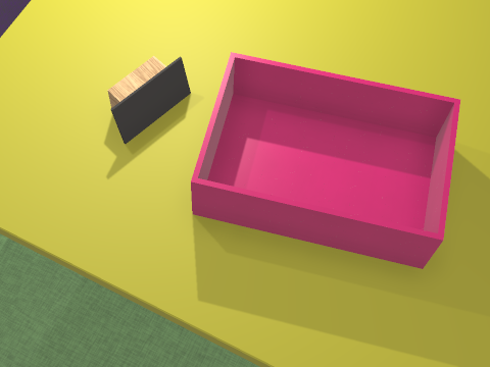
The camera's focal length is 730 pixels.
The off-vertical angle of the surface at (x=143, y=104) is 14°.
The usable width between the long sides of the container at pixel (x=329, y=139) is 0.21 meters.
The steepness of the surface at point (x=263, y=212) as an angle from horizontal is 90°.
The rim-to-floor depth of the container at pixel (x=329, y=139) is 0.10 meters.
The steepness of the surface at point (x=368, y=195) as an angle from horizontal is 0°.
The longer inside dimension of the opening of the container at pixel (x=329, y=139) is 0.32 meters.
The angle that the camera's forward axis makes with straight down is 28°.
